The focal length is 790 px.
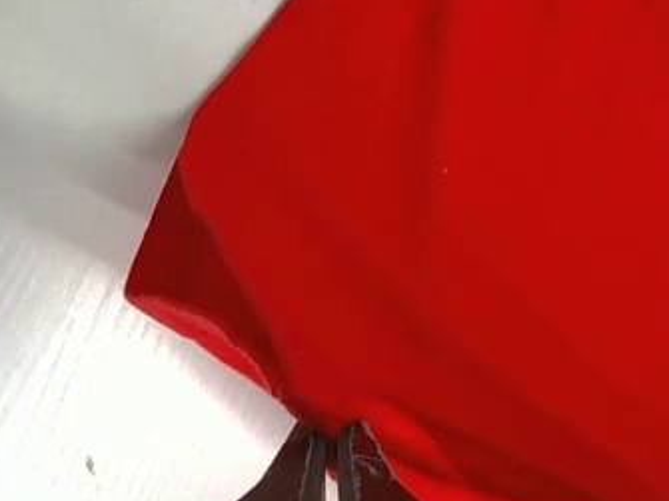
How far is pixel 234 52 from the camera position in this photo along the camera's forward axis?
0.291m

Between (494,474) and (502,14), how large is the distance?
19.9 cm

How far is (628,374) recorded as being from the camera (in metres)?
0.387

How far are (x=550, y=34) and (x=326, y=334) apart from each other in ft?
0.524

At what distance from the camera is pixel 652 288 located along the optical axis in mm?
391

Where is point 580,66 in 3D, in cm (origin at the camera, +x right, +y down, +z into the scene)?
(10.6, -7.9, 35.3)

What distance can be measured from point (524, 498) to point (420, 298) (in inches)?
4.65

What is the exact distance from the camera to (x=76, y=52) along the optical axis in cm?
26.8

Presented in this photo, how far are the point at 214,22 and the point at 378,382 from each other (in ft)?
0.493

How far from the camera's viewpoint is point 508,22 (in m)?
0.332

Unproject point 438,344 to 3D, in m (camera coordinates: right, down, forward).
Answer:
(0.043, 0.040, 0.331)

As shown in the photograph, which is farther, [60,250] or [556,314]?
[556,314]

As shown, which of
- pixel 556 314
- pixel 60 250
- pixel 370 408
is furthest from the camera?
pixel 556 314

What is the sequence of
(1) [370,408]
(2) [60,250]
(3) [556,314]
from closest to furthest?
(2) [60,250] → (1) [370,408] → (3) [556,314]

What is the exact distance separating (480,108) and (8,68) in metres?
0.178

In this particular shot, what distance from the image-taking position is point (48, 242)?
10.62 inches

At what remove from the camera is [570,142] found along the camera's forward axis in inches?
13.97

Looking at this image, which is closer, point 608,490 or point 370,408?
point 370,408

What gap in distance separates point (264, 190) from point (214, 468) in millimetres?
111

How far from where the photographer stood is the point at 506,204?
1.119ft

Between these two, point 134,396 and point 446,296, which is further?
point 446,296

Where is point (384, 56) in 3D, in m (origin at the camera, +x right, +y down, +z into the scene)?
(0.018, -0.072, 0.308)

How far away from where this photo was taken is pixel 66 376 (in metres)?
0.276
